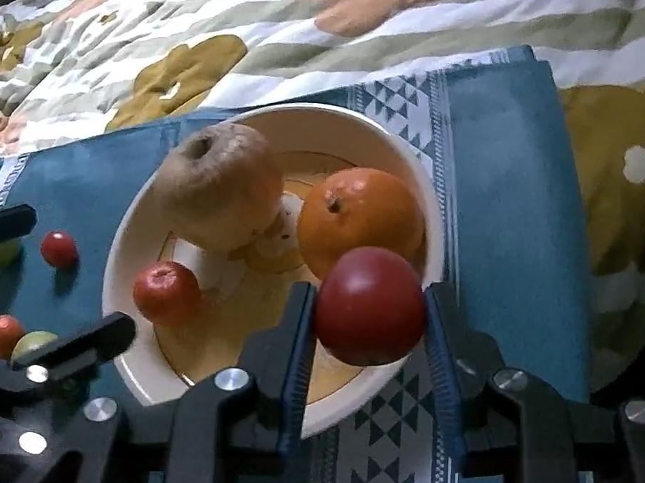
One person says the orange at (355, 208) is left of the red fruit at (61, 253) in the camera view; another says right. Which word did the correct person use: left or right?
Right.
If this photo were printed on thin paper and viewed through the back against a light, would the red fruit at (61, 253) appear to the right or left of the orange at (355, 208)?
Right.
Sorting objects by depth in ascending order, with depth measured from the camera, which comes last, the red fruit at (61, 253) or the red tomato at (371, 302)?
The red fruit.
